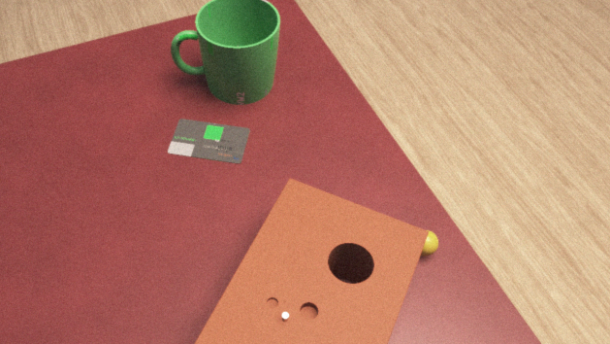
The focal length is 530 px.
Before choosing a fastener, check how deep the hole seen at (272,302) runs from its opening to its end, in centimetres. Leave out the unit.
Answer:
0.4
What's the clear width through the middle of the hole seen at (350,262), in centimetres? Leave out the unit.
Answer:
3.9
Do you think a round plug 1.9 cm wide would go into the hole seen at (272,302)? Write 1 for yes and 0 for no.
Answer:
0
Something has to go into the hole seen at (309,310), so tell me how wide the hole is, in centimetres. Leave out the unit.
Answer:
1.5
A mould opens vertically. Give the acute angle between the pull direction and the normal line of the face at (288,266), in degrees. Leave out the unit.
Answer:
0
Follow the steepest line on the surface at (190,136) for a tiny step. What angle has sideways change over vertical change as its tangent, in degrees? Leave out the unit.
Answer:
90
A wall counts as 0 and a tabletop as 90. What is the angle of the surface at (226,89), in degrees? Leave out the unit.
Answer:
5
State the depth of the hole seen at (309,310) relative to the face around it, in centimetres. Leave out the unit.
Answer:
0.8
